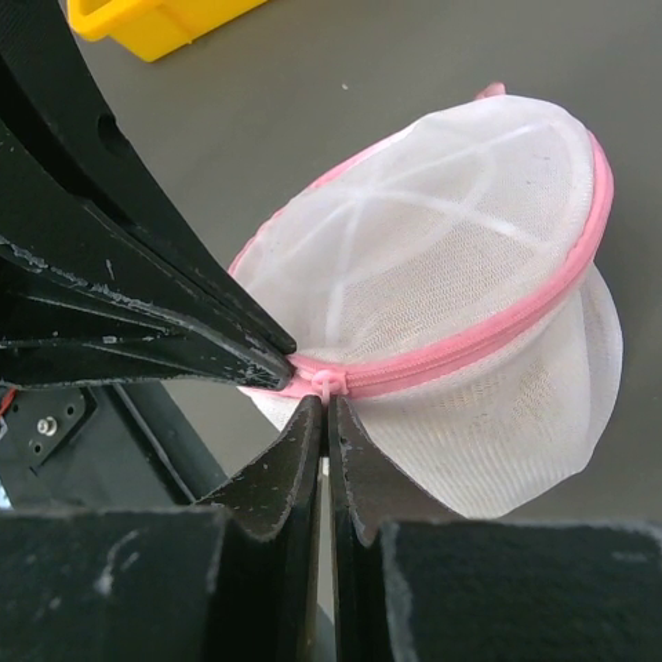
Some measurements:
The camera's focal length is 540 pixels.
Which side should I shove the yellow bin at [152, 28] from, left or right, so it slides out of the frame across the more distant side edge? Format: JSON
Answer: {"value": "left"}
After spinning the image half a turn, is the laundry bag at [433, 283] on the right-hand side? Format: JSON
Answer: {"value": "no"}
